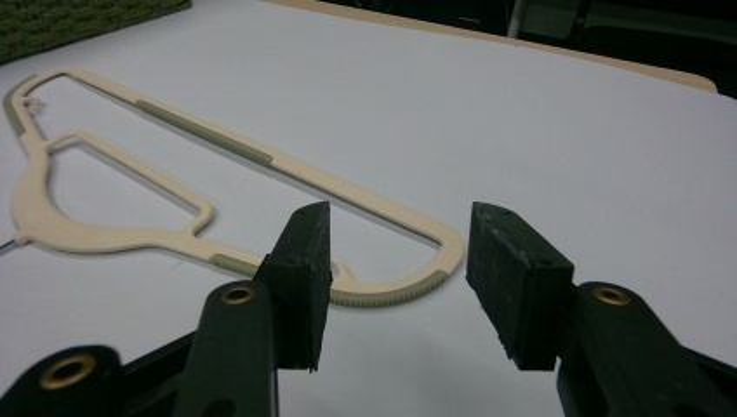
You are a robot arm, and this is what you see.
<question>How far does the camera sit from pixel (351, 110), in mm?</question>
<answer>320 mm or so.</answer>
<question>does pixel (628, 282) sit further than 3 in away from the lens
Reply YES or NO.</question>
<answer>YES</answer>
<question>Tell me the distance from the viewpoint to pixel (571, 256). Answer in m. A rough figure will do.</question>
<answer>It's roughly 0.20 m from the lens.</answer>
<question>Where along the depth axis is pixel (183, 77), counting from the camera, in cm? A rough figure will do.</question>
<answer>That's 37 cm.</answer>
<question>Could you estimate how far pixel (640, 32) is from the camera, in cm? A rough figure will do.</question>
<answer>Somewhere near 89 cm.</answer>
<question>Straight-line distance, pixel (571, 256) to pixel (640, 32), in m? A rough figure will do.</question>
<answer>approx 0.99 m</answer>
